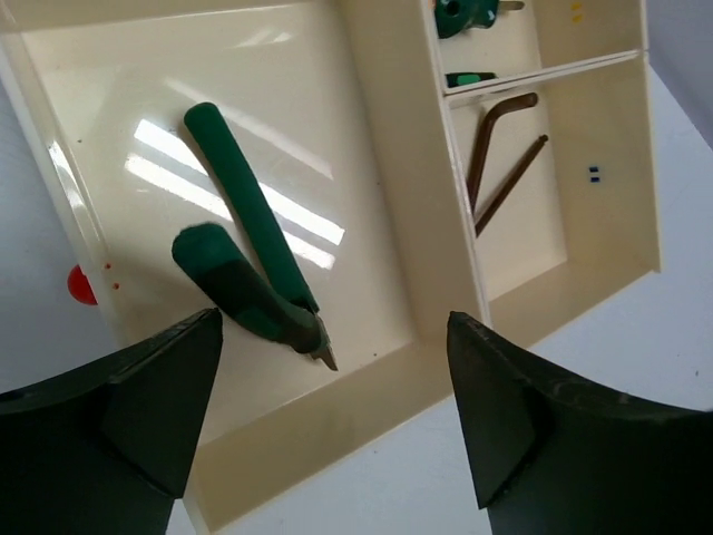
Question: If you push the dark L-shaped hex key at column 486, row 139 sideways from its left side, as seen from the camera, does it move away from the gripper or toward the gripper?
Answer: away from the gripper

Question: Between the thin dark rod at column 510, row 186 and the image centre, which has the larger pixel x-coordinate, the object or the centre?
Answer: the object

